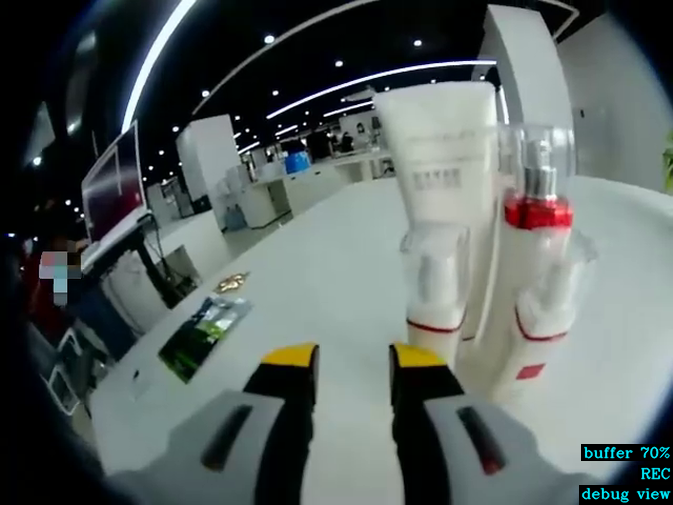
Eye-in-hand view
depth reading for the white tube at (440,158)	9 cm.
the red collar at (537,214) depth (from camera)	7 cm.
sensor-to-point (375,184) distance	83 cm.
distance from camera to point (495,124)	8 cm.
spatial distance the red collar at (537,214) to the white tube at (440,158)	5 cm.
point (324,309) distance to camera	25 cm.
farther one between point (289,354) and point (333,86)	Point (333,86).
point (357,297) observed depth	26 cm.
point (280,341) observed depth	21 cm.
